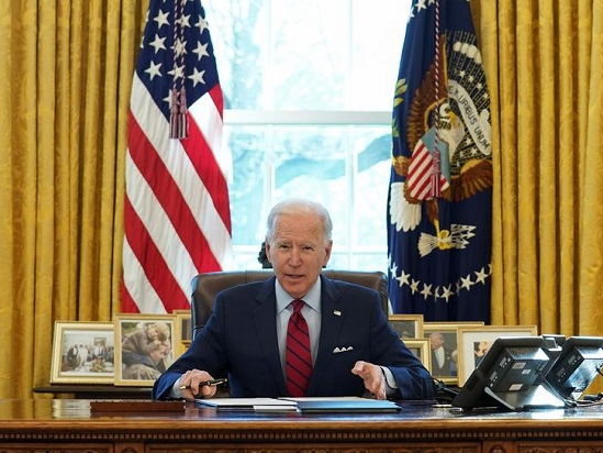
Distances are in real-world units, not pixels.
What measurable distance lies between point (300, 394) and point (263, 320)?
0.93 feet

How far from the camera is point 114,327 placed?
5.25 metres

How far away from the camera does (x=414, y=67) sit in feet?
18.5

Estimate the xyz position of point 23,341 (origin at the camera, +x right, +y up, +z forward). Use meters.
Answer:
(-1.33, -0.55, 5.48)

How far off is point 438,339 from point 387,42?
5.35 feet

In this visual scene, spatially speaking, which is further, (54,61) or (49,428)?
(54,61)

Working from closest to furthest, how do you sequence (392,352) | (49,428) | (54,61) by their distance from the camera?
(49,428)
(392,352)
(54,61)

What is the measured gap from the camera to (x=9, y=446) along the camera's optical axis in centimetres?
291

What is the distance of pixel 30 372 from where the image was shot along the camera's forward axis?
5.45 m

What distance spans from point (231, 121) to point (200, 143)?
1.12ft

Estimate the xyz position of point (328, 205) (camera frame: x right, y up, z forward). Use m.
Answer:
(0.14, 0.11, 5.96)

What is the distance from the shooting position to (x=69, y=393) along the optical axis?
525cm

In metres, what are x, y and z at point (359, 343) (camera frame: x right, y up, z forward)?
(0.20, -0.41, 3.96)

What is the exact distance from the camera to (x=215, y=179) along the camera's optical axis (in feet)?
18.4

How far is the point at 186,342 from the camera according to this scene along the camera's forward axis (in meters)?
5.22

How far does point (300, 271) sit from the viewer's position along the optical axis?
397 cm

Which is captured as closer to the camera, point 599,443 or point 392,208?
point 599,443

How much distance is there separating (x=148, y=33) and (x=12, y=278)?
1.35 m

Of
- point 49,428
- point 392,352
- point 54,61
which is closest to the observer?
point 49,428

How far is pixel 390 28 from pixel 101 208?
1.78m

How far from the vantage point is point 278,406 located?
10.6 feet

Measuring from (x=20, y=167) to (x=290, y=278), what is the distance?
6.89ft

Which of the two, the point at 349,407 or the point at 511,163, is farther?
the point at 511,163
